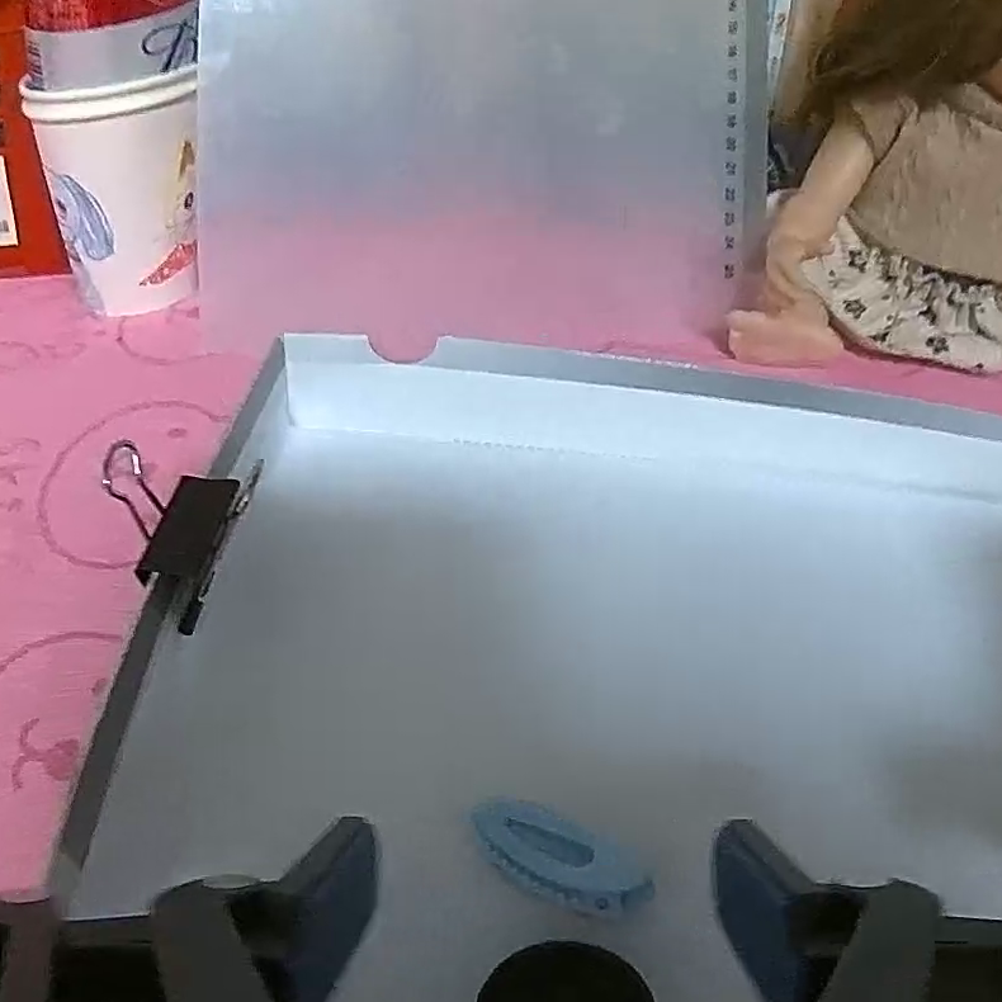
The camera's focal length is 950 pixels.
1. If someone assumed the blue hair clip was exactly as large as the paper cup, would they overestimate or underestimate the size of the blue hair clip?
overestimate
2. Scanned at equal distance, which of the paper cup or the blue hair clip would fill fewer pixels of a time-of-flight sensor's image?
the blue hair clip
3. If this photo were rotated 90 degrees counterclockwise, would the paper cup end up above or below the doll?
below
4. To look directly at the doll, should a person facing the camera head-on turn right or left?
left
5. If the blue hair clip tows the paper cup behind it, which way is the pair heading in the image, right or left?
right
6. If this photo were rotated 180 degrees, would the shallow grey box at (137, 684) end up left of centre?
no
